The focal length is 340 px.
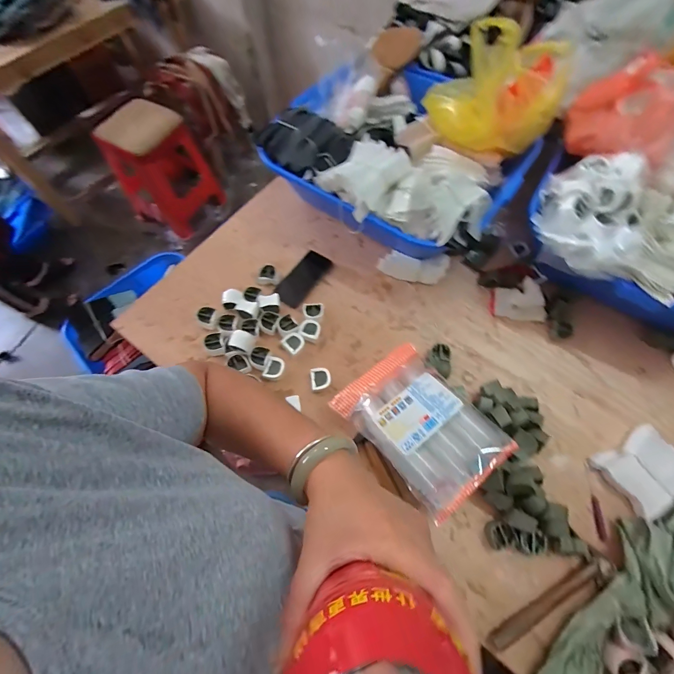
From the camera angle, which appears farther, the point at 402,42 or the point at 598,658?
the point at 402,42

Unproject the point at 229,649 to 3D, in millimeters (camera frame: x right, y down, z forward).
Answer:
(-61, 177, 191)

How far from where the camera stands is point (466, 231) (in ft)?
2.200

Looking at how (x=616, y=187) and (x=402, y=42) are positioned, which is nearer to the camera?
(x=616, y=187)

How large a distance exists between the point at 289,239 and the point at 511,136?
0.588 m

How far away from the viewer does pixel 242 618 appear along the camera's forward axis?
0.201m

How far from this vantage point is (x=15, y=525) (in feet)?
0.527

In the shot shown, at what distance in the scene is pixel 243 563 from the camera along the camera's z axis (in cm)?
22.0

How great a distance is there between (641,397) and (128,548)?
95.1cm

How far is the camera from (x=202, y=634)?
0.612 ft

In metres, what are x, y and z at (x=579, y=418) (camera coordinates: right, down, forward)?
(0.519, 0.175, 0.722)

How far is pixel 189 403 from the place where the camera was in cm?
33.1

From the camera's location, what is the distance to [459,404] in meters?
0.611

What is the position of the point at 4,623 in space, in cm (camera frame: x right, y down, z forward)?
(-13.4, 11.5, 13.6)

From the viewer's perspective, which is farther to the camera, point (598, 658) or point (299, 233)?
point (299, 233)

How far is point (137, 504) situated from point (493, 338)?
0.777 metres

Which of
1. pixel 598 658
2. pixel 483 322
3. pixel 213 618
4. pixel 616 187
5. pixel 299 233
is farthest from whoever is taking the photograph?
pixel 299 233

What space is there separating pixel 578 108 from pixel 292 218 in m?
0.707

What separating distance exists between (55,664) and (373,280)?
0.800 metres

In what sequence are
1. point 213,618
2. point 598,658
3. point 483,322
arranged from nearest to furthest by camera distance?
point 213,618
point 598,658
point 483,322

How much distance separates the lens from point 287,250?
0.936 m

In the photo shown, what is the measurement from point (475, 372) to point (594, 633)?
466mm

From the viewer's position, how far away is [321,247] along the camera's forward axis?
3.025 ft
